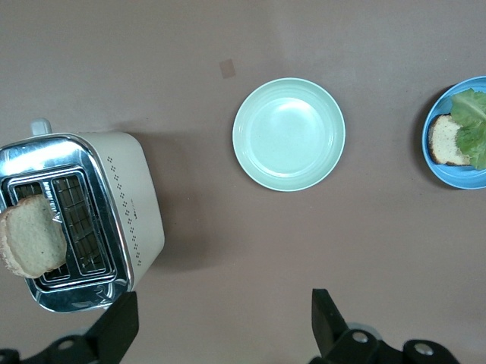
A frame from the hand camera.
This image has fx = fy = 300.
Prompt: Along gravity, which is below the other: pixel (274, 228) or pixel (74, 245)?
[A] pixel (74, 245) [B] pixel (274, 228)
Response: B

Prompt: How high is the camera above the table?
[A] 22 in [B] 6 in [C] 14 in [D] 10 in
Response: A

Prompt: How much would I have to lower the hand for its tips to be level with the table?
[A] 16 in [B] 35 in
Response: A

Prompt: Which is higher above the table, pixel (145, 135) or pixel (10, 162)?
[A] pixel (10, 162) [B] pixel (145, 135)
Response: A

